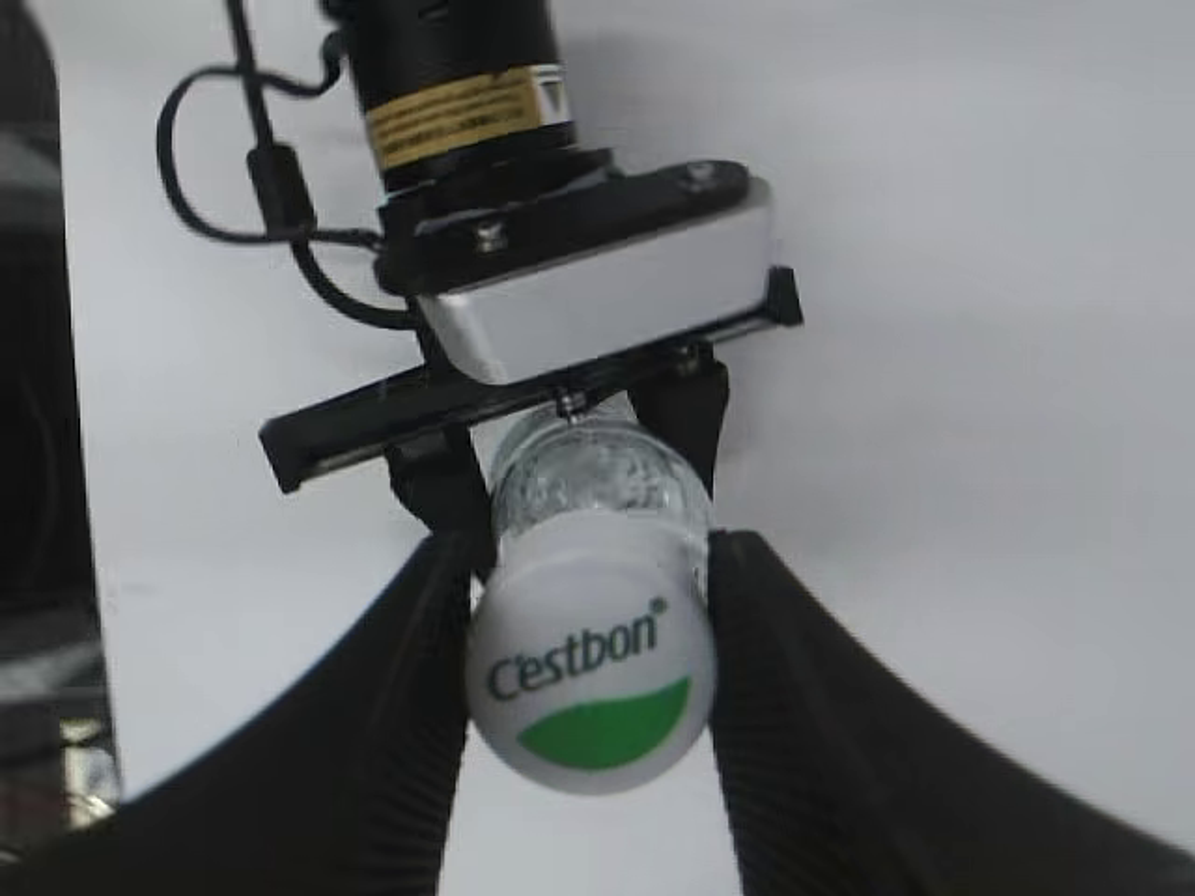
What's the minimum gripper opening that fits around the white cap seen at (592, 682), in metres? 0.028 metres
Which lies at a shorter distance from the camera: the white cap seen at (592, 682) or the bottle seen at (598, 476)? The white cap
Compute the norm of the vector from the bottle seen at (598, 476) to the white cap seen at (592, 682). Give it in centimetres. 12.7 centimetres
